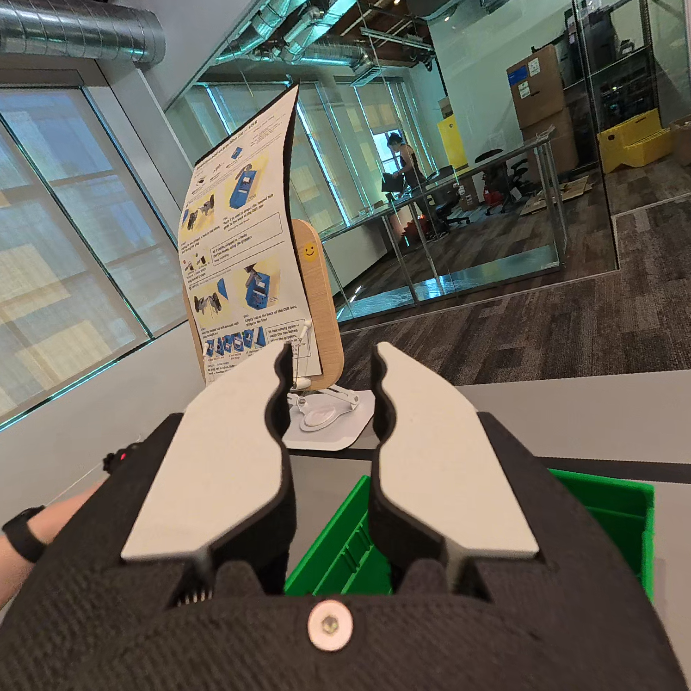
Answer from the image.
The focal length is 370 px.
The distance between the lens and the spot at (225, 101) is 4.36 m.
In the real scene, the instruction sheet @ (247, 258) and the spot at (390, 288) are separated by 4.09 m, point to point.
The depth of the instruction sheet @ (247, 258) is 0.56 m.
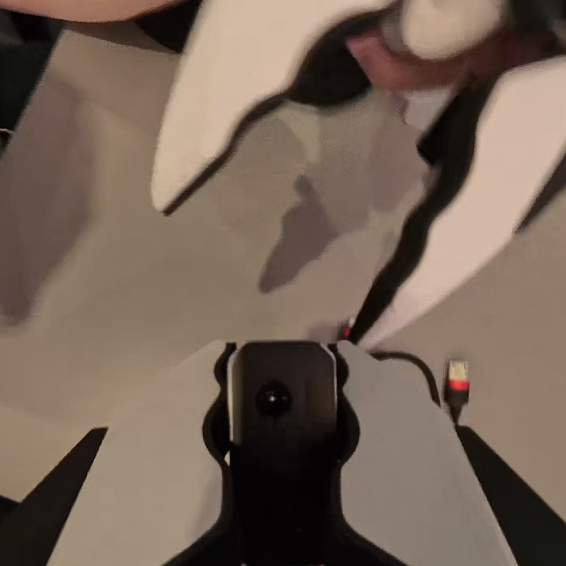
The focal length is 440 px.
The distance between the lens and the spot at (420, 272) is 0.13 m.
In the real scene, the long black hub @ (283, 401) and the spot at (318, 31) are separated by 0.08 m, point to point.
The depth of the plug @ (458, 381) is 0.28 m.
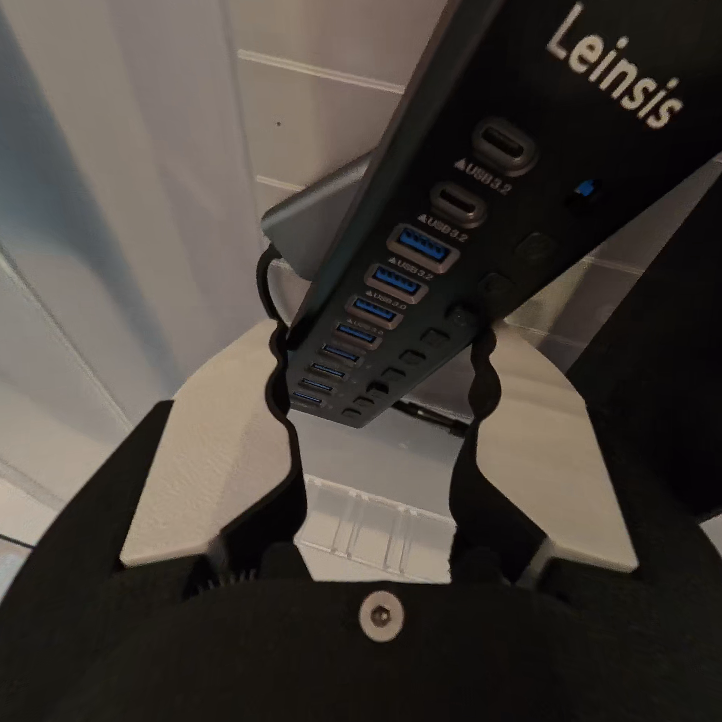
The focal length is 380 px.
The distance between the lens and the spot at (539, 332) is 0.14 m.
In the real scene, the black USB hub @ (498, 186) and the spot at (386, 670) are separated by 0.08 m, point to point.
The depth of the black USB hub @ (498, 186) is 0.07 m.
